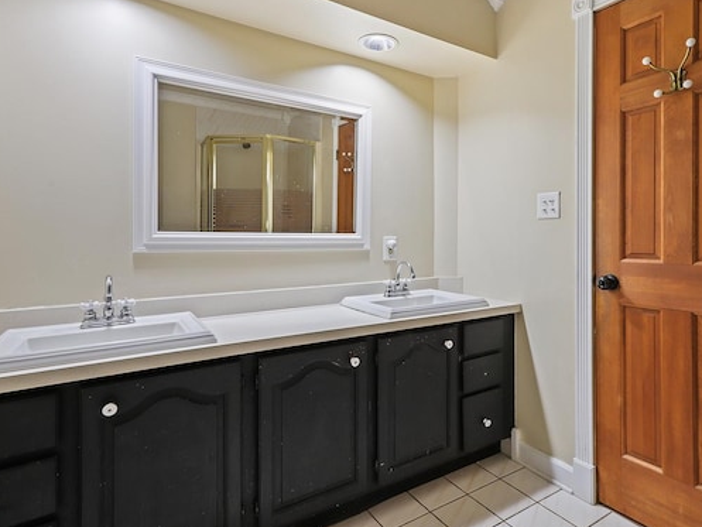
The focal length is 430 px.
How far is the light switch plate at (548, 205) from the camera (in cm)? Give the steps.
Edges: (548, 191), (548, 219)
Actual size ≈ 13.2 cm
Apparent size = 219 - 191 = 28 px
Depth = focal length * actual size / apparent size = 430 * 13.2 / 28 = 202.7 cm
